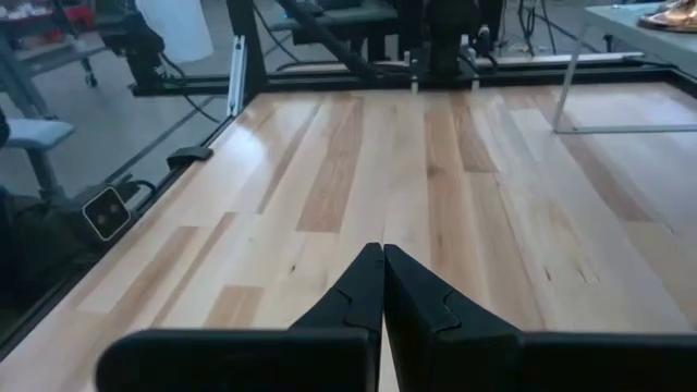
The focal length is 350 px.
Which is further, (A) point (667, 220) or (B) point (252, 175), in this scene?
(B) point (252, 175)

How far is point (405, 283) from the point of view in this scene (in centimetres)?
7.6

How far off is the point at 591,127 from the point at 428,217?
0.997ft

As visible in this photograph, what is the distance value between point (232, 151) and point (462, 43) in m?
0.475

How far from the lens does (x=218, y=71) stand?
77.8cm

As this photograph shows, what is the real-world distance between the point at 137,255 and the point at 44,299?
3.08 inches

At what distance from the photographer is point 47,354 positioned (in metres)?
0.265

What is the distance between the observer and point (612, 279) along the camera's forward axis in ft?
0.918

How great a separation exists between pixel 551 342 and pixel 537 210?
361 millimetres

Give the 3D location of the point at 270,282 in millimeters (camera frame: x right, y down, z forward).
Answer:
(-68, 73, 305)

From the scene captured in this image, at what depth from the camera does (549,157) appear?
1.419 feet

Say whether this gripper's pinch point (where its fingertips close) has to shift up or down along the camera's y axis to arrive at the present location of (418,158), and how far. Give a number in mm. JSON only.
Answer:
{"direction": "up", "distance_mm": 69}

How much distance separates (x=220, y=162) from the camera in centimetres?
48.6

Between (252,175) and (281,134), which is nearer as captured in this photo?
(252,175)

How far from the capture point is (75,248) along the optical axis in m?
0.347

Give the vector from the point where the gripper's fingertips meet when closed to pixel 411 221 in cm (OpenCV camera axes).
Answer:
(5.2, 0.5, 24.7)

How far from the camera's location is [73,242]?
0.342 metres

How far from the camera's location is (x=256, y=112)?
2.038 feet

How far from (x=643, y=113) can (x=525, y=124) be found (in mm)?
171

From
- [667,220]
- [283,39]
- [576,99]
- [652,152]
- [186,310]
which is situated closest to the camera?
[186,310]

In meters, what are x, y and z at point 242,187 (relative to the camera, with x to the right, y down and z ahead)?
(-0.130, -0.012, 0.431)

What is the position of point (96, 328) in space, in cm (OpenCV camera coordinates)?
(-20.3, 10.4, 28.0)

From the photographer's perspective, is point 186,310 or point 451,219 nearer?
point 186,310

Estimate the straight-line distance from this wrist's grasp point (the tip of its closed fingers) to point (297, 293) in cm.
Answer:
20.2

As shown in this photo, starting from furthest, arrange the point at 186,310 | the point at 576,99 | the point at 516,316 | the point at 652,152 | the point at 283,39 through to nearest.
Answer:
the point at 283,39
the point at 576,99
the point at 652,152
the point at 186,310
the point at 516,316

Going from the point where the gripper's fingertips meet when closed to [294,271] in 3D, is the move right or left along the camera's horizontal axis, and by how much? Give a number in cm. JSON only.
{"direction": "left", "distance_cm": 5.9}

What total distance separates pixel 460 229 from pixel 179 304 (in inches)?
10.26
